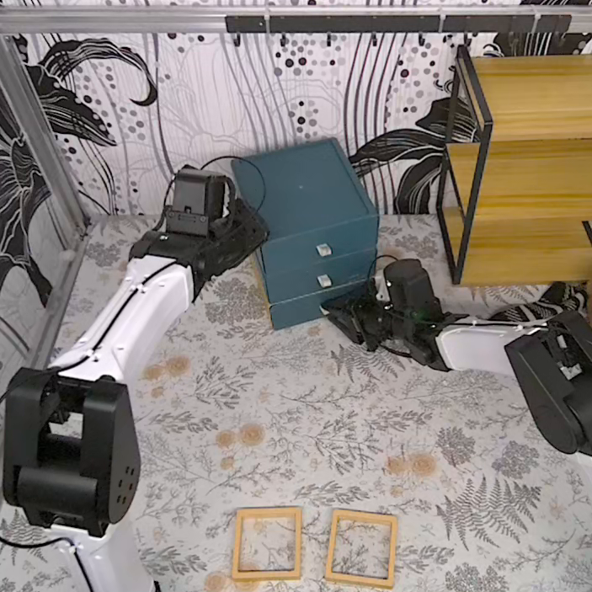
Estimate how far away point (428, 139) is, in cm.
113.8
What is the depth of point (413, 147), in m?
1.159
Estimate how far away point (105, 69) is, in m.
1.020
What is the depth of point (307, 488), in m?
0.888
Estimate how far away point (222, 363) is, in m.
1.025
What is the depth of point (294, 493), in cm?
88.7
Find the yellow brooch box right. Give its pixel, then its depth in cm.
(363, 546), 84.0 cm
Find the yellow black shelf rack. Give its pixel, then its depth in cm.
(552, 165), 108.2 cm
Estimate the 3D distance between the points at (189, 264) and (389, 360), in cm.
47.3
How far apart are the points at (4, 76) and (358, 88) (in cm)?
57.6
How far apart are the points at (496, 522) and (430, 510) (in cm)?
9.1
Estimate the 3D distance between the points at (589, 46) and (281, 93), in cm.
51.3
